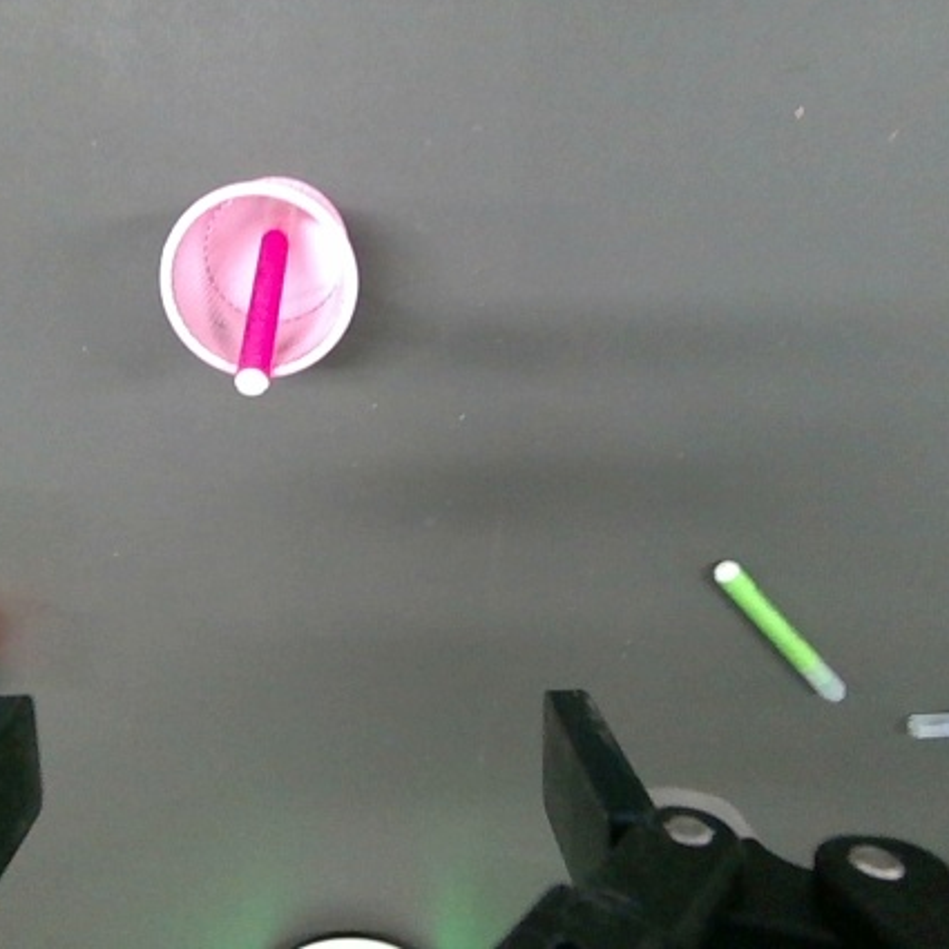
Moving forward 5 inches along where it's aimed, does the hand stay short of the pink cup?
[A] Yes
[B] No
A
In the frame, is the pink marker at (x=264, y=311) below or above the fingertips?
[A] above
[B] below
A
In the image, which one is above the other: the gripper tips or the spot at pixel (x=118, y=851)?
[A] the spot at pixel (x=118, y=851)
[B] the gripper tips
B
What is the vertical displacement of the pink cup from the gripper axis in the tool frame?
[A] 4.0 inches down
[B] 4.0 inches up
B
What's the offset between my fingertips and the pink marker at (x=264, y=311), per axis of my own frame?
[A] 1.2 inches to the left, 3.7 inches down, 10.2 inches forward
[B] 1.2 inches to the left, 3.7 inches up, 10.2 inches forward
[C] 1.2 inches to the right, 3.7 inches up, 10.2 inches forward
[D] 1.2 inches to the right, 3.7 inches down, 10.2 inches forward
B
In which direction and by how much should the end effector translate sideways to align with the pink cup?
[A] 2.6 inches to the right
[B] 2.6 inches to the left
B
